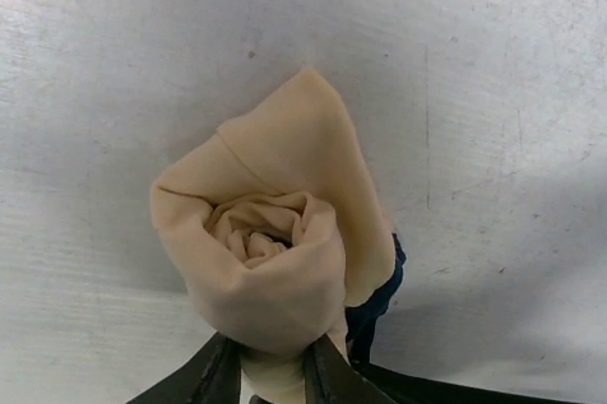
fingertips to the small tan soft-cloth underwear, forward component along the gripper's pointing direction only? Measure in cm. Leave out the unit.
0.7

